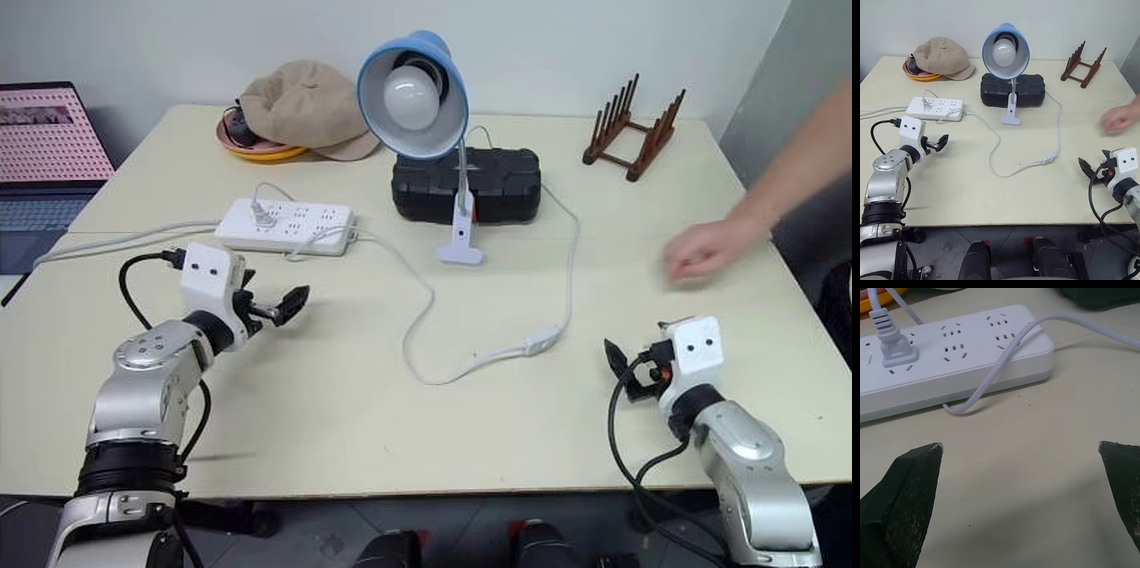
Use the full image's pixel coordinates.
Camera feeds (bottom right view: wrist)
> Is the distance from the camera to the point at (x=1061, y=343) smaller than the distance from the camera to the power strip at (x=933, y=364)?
No
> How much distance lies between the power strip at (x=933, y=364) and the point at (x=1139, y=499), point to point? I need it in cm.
~17.1 cm
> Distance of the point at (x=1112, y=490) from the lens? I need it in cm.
Its depth is about 9.0 cm.
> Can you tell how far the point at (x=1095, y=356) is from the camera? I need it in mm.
It's about 219 mm away.
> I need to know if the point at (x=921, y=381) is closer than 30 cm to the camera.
Yes
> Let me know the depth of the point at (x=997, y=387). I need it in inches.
Approximately 7.9 in.
